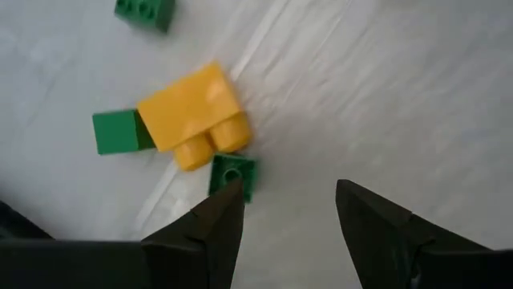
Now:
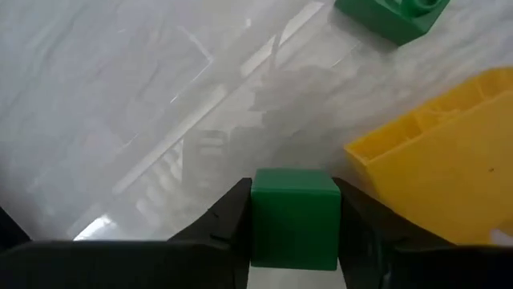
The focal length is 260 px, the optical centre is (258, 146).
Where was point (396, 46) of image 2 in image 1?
[166, 36]
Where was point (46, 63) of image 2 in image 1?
out of view
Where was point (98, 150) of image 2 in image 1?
[33, 135]
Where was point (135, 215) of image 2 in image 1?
[61, 167]
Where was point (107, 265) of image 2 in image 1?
on the gripper
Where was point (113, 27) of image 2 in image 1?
[26, 66]
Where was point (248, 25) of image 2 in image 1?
[93, 46]
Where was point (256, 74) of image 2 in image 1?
[104, 70]
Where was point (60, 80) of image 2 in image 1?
[3, 102]
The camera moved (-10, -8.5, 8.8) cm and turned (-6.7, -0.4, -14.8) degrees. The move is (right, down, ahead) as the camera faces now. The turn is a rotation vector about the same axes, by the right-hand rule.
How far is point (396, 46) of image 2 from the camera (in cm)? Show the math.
Match in image 1: (166, 36)
Lens distortion: small
Corrected for the turn = (166, 36) rotated by (6.7, 0.4, 14.8) degrees = (199, -23)
Disparity in x = 199 − 396 = -197 px
Pixels from centre = 199 − 258 = -59 px
Depth = (focal length × move right − pixels from centre × move ahead) ÷ disparity = (260 × (-10) − (-59) × 8.8) ÷ (-197) = (-2600 − (-519.2)) ÷ (-197) = -2080.8 ÷ (-197) = 10.6 cm
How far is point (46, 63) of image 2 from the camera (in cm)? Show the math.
Match in image 1: out of view, so can't triangulate
Estimated depth ≈ 12.2 cm
